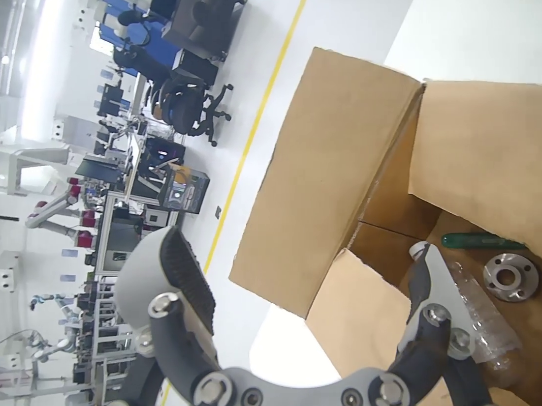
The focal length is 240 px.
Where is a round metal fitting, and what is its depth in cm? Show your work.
Pixel: (511, 275)
Edges: (511, 253), (511, 302)
Size in the image = 302 - 253 = 49 px
True size ≈ 6.0 cm
Depth = focal length * true size / size in the image = 240 * 6.0 / 49 = 29.4 cm
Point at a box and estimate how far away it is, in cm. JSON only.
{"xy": [360, 139], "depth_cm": 25.7}
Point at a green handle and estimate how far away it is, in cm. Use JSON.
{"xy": [458, 240], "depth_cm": 31.5}
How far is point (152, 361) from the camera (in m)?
0.077
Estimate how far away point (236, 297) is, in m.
1.958
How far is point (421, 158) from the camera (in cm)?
26.4
